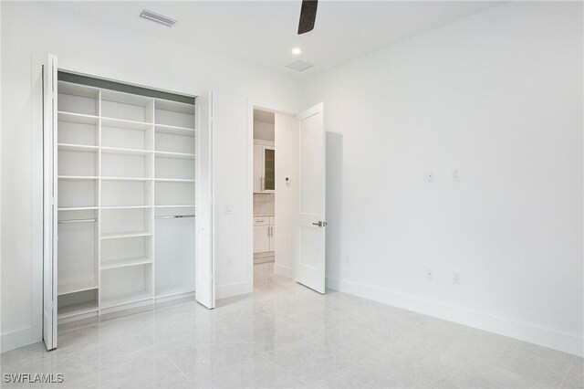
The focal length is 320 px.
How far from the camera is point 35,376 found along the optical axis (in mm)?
2273

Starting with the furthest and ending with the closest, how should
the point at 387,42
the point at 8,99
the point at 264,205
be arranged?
the point at 264,205 > the point at 387,42 > the point at 8,99

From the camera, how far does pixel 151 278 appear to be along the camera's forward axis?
372 cm

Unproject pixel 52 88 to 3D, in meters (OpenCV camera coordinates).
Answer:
(-1.93, -0.86, 2.62)

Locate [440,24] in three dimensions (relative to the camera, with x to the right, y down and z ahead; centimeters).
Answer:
(153, -175, 335)

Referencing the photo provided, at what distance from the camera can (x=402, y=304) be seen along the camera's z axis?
371cm

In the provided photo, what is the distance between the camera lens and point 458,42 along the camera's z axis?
327cm

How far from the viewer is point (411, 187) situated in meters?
3.66

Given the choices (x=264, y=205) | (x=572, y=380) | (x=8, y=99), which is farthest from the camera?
(x=264, y=205)

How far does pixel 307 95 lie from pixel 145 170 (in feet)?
8.35

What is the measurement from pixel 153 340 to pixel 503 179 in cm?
345

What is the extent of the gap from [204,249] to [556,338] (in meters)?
3.39

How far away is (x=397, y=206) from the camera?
12.4 ft

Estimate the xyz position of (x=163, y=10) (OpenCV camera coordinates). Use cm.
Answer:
(-121, -174, 308)

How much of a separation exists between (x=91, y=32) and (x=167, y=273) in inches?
109

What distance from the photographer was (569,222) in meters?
2.65

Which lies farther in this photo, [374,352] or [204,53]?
[204,53]

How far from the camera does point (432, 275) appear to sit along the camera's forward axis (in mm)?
3477

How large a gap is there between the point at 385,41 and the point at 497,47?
117cm

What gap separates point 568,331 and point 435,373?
129cm

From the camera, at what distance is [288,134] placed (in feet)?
17.0

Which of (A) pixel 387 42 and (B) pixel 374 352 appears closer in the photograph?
(B) pixel 374 352

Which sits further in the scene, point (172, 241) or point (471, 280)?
point (172, 241)
